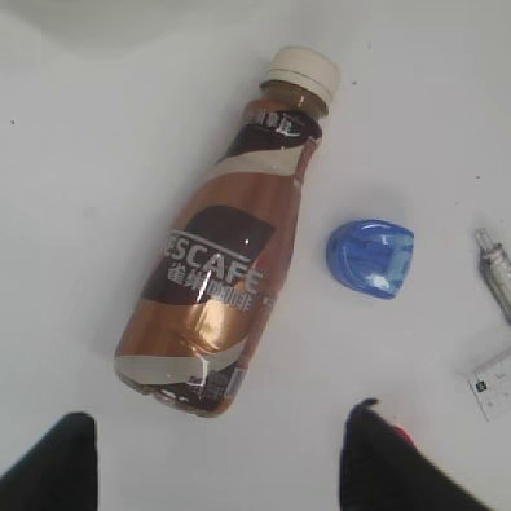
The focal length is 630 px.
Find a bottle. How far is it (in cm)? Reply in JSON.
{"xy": [188, 343], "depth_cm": 25.9}
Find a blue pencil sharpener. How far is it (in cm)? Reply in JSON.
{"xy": [369, 252], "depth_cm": 31.0}
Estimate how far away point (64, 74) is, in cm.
30.1
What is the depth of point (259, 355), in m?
0.323
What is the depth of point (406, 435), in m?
0.326
